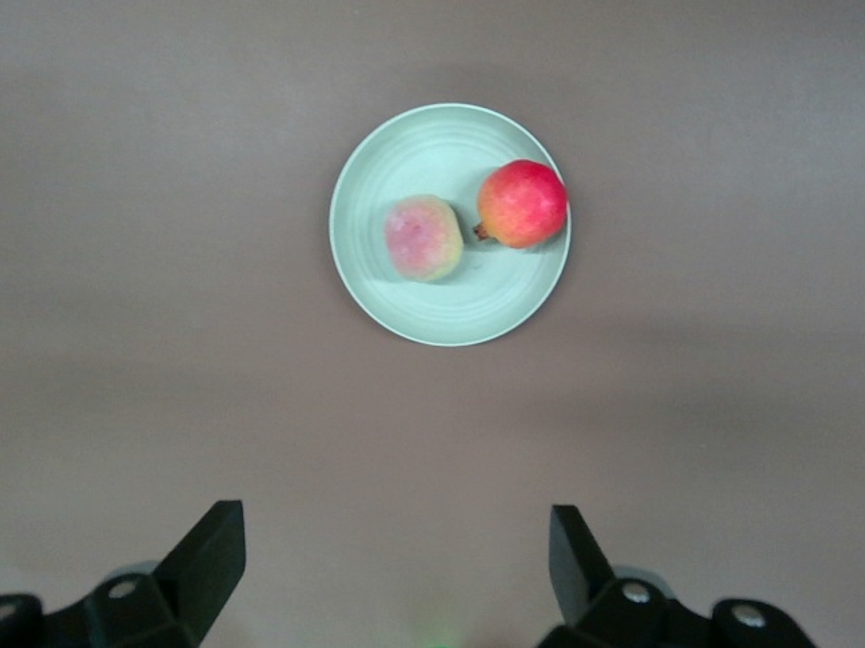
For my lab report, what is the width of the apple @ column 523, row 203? 3 in
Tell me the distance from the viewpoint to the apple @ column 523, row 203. 17 in
